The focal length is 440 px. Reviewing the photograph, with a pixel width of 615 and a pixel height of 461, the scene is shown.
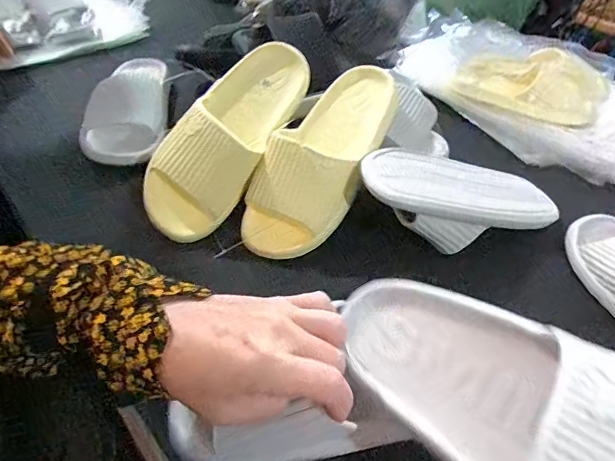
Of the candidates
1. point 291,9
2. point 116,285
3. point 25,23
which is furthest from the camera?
point 25,23

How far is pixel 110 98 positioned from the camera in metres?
0.688

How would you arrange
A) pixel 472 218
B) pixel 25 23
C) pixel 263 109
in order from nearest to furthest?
pixel 472 218 → pixel 263 109 → pixel 25 23

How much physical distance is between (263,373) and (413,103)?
1.417 feet

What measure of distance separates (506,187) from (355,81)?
9.00 inches

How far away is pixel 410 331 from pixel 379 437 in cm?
7.2

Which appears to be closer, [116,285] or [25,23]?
[116,285]

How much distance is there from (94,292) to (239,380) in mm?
113

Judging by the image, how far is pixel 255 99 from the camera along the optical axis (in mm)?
540

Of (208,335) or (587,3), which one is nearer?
(208,335)

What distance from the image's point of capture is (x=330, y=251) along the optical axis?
509 millimetres

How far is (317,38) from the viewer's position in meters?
0.752

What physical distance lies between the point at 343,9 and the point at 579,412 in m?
0.732

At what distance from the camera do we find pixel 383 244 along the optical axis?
51.2 centimetres

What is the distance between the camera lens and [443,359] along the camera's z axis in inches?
11.14

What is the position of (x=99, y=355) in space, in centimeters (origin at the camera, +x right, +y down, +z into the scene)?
(-12.0, 7.2, 25.4)

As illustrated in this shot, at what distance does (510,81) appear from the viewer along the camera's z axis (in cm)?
73.0

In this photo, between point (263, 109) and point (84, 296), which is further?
point (263, 109)

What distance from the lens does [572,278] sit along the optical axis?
1.675 ft

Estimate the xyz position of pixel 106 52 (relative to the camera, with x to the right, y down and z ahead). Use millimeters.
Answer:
(-373, -330, 818)

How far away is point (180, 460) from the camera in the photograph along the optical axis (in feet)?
1.028

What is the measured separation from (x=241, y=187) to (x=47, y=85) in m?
0.536

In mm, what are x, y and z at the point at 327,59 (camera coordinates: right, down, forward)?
(34, -300, 770)
